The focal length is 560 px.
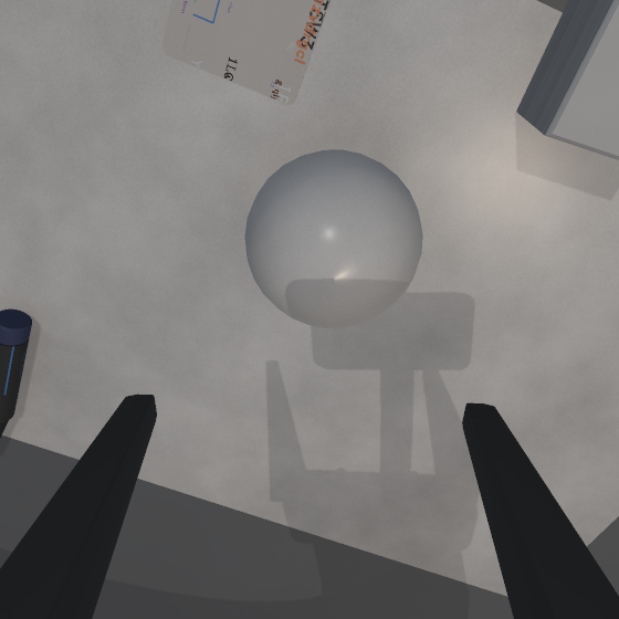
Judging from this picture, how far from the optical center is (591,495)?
0.318 meters

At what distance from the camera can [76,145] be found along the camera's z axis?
0.776ft

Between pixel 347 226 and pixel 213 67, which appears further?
pixel 213 67

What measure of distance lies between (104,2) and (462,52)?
0.134 m

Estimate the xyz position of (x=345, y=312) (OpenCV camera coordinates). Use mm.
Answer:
(12, 1, 195)

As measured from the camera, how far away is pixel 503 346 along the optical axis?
0.272 meters

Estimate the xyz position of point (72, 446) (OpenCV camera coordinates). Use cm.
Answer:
(-13.8, 8.0, 32.8)

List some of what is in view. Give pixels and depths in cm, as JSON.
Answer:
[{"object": "cube", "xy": [579, 80], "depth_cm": 17.3}, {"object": "ball", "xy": [333, 239], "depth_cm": 18.1}]

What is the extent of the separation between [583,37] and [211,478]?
0.925 ft

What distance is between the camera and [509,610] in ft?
1.247

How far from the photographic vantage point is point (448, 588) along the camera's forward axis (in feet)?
1.223

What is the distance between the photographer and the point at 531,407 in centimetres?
29.0

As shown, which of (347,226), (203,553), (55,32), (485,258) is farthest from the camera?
(203,553)

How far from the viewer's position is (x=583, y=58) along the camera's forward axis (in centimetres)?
17.2

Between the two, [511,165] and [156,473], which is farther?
[156,473]

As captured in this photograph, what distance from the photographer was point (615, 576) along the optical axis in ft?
1.163

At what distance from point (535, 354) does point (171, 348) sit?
0.180m

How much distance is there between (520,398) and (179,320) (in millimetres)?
177
